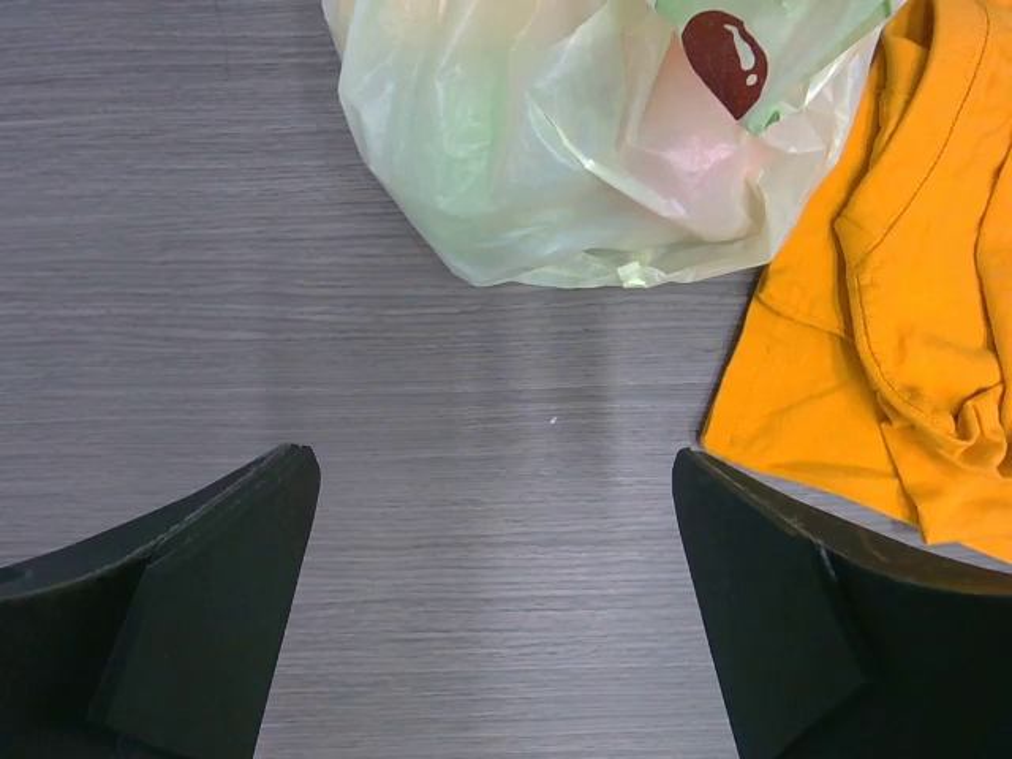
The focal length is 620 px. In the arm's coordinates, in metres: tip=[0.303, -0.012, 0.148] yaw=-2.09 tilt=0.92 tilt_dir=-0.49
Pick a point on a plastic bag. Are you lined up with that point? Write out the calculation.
Plastic bag: at (549, 138)
Going straight down, the gripper lands at: (507, 435)
Offset right in the image ≈ 0.015 m
Offset up in the image ≈ 0.097 m
Image right, in the arm's axes = (cos(yaw), sin(yaw)) = (cos(-2.09), sin(-2.09)) = (-0.496, -0.868)
Image up, in the arm's axes = (-sin(yaw), cos(yaw)) = (0.868, -0.496)
Move = offset right × image right + offset up × image up = 0.015 × (-0.496, -0.868) + 0.097 × (0.868, -0.496) = (0.077, -0.061) m
New position = tip + move = (0.303, -0.012) + (0.077, -0.061) = (0.380, -0.073) m
Length of the move = √(0.077² + (-0.061)²) = 0.098 m
Lined up (within 0.02 m)? 0.098 ≥ 0.02, so no
